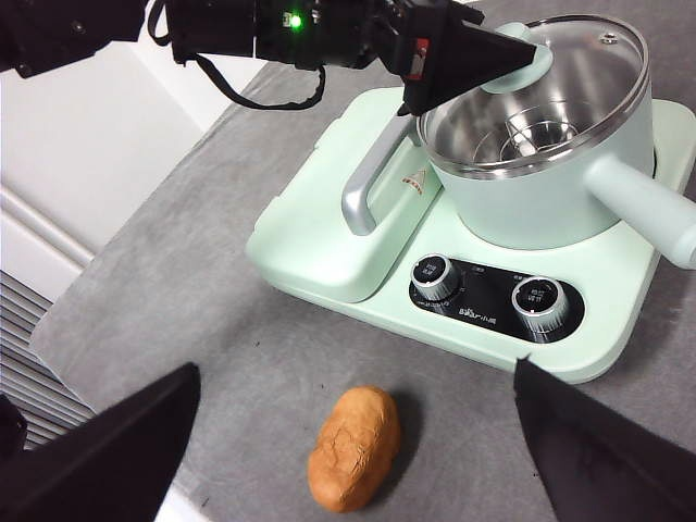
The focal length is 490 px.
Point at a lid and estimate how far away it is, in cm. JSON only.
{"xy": [525, 140], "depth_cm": 37.7}
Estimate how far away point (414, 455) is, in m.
0.38
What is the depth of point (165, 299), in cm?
68.1
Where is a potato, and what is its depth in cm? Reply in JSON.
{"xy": [359, 439], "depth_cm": 35.7}
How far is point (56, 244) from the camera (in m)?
1.45
